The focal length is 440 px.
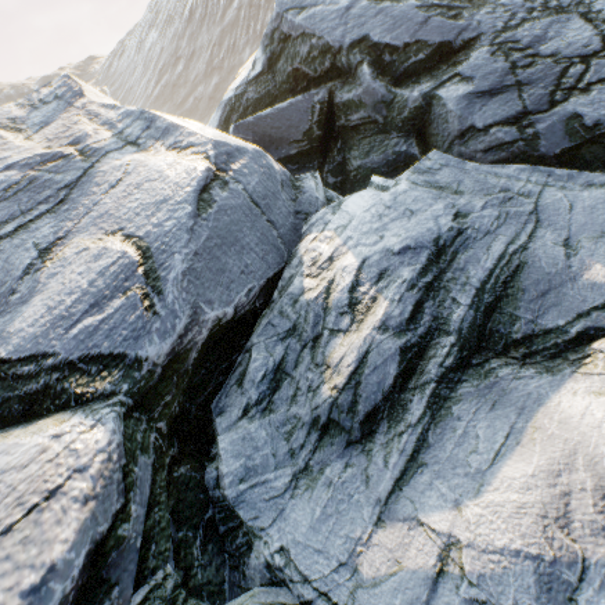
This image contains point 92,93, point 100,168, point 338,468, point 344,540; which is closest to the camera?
point 344,540

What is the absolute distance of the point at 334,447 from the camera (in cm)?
519

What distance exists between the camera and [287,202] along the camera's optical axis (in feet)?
26.4

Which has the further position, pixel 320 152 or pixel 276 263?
pixel 320 152

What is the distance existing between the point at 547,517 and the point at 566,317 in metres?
2.27

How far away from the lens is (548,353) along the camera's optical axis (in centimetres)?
504

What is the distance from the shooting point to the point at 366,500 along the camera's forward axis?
462cm

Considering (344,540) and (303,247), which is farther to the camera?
(303,247)

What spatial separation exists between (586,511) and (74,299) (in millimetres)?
5990

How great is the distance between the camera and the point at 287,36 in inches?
467

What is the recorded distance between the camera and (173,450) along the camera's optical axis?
5964mm

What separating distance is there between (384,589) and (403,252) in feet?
12.6

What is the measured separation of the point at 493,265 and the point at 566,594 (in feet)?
11.5

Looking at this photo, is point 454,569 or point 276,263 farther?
point 276,263

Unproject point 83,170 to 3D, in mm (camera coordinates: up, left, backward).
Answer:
(2477, 4118, -8029)

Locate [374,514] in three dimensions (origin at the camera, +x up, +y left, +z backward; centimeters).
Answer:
(-209, -70, -449)

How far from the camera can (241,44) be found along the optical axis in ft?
231

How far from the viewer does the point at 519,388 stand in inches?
187

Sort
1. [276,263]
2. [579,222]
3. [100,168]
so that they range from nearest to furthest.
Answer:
[579,222]
[276,263]
[100,168]

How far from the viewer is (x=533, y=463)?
13.5 feet

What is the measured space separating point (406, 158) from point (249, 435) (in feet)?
24.3

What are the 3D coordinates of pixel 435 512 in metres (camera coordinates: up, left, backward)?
(-1.94, -1.21, -4.22)

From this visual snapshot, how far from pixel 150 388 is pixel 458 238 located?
4.40 m
